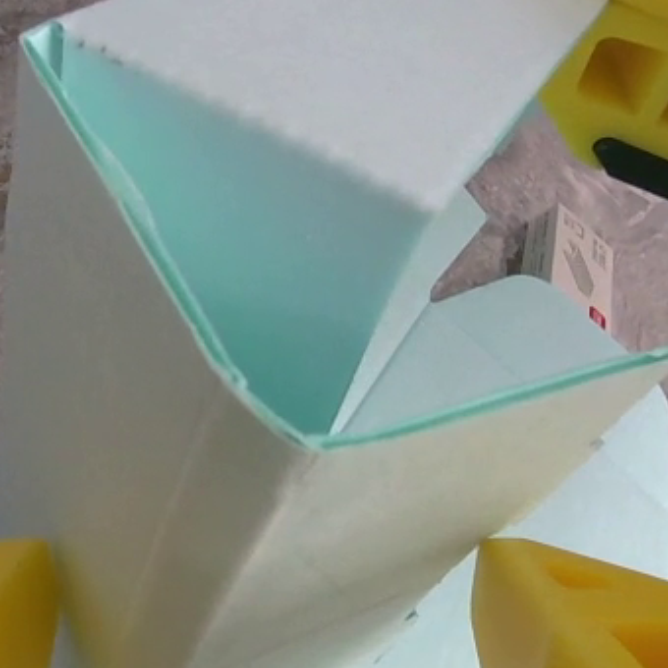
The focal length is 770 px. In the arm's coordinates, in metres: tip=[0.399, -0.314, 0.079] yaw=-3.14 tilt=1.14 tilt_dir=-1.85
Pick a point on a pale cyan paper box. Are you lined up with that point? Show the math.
Pale cyan paper box: at (268, 250)
Spot straight below the gripper: (264, 582)
Gap right in the image ~ -0.021 m
Gap up in the image ~ 0.017 m
Image right, in the arm's axes = (cos(yaw), sin(yaw)) = (cos(-3.14), sin(-3.14)) = (-1.000, -0.002)
Image up, in the arm's axes = (-sin(yaw), cos(yaw)) = (0.002, -1.000)
Move = gap right * image right + gap up * image up = -0.021 * (-1.000, -0.002) + 0.017 * (0.002, -1.000) = (0.021, -0.017) m
Target = tip + move = (0.399, -0.314) + (0.021, -0.017) = (0.420, -0.331) m
Length of the move = sqrt(0.021**2 + (-0.017)**2) = 0.027 m
Lined up (within 0.02 m)? 0.027 >= 0.02, so no
